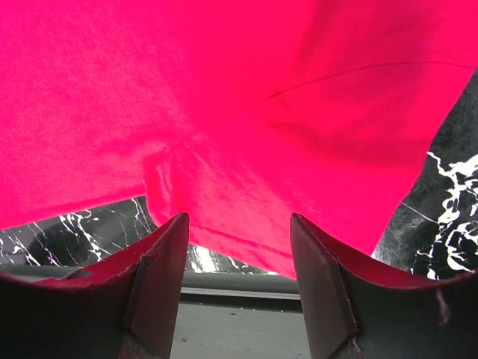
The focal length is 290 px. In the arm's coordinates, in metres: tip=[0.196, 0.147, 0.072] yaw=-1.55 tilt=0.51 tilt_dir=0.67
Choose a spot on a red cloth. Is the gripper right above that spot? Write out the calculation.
Red cloth: at (246, 114)
Where the gripper would land: (268, 172)
Gap right in the picture ≈ -0.014 m
Gap up in the picture ≈ 0.040 m
Picture right, in the arm's axes = (cos(yaw), sin(yaw)) = (cos(-1.55), sin(-1.55)) = (0.021, -1.000)
Picture up, in the arm's axes = (-sin(yaw), cos(yaw)) = (1.000, 0.021)
Move = gap right × picture right + gap up × picture up = -0.014 × (0.021, -1.000) + 0.040 × (1.000, 0.021) = (0.040, 0.015) m
Goal = tip + move = (0.196, 0.147) + (0.040, 0.015) = (0.236, 0.162) m
Distance to move = √(0.040² + 0.015²) = 0.043 m
Lined up (within 0.02 m)? 0.043 ≥ 0.02, so no
